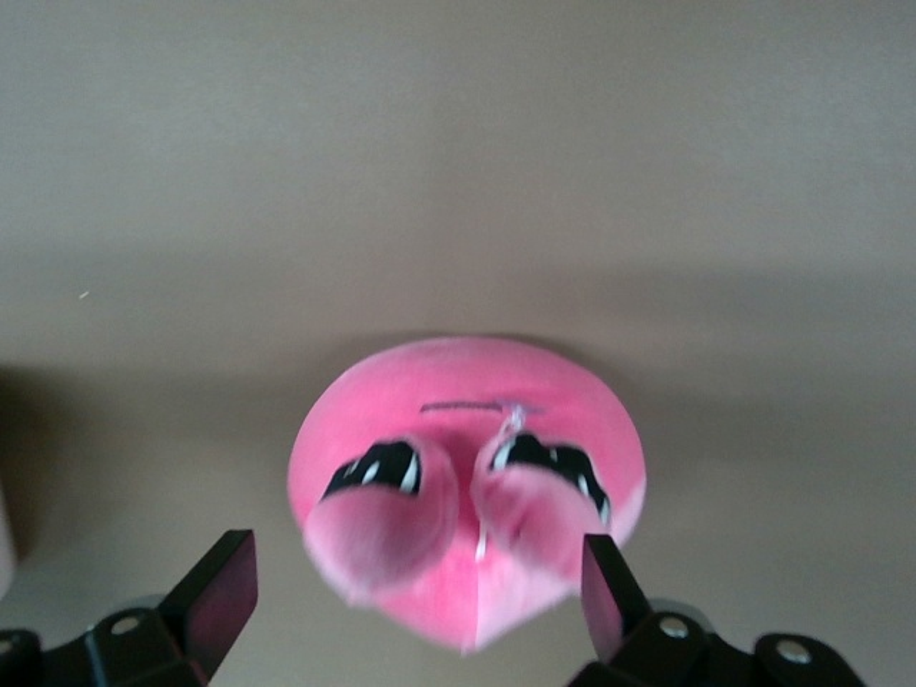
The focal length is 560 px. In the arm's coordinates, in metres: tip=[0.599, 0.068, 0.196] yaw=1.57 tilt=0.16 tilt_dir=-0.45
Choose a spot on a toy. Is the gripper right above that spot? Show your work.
Toy: at (424, 450)
Where the gripper would land: (461, 364)
Offset right in the picture ≈ -0.010 m
Offset up in the picture ≈ -0.007 m
Picture right, in the arm's axes = (cos(yaw), sin(yaw)) = (cos(1.57), sin(1.57)) = (0.001, 1.000)
Picture up, in the arm's axes = (-sin(yaw), cos(yaw)) = (-1.000, 0.001)
Move = offset right × picture right + offset up × picture up = -0.010 × (0.001, 1.000) + (-0.007) × (-1.000, 0.001) = (0.007, -0.010) m
New position = tip + move = (0.599, 0.068) + (0.007, -0.010) = (0.606, 0.058) m
Distance to move = √(0.007² + (-0.010)²) = 0.012 m
Lined up (within 0.02 m)? 0.012 < 0.02, so yes
